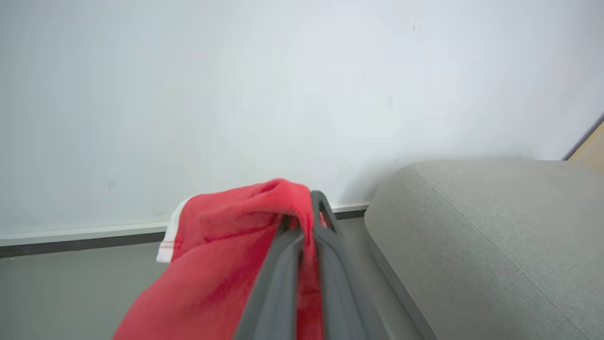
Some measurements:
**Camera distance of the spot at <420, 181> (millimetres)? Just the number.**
542

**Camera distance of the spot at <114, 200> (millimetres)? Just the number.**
505

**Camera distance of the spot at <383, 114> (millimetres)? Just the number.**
612

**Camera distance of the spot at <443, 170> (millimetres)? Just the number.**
554

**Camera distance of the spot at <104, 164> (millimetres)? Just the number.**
450

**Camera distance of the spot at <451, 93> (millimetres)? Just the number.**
647

